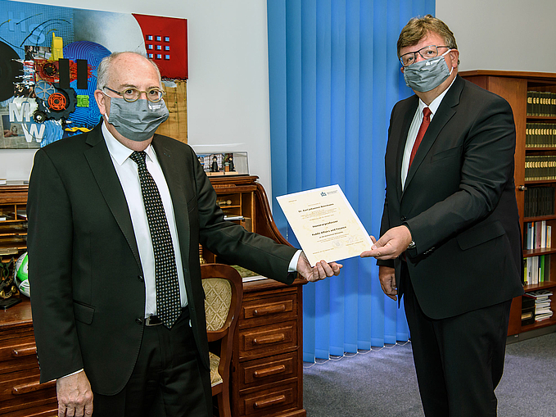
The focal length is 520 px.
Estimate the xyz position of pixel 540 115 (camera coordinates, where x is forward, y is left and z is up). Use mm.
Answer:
(4169, -2124, 748)

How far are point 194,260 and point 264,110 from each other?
201cm

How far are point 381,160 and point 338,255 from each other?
7.65 ft

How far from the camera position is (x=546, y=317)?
4355 mm

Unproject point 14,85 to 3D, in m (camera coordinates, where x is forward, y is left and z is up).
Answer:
(2.66, 1.36, 0.63)

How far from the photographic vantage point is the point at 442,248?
1.81 m

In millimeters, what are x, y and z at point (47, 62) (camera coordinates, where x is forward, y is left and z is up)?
(2718, 1211, 767)

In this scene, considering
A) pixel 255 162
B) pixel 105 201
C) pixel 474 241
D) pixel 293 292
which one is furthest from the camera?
pixel 255 162

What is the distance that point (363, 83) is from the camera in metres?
3.75

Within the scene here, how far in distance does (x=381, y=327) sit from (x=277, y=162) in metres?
1.57

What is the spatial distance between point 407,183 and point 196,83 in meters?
1.79

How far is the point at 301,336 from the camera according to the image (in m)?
2.77

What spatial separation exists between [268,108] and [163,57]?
76 cm

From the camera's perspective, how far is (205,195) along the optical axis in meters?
1.78

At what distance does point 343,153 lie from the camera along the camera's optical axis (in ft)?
12.1

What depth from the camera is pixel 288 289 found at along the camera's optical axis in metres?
2.73

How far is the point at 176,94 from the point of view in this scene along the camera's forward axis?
3.12 meters

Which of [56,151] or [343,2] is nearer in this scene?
[56,151]

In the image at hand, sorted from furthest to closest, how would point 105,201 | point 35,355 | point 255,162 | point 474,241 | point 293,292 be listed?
point 255,162 > point 293,292 > point 35,355 > point 474,241 > point 105,201

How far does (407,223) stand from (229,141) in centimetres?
183

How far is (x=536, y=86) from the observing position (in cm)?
427

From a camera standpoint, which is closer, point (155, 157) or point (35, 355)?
point (155, 157)
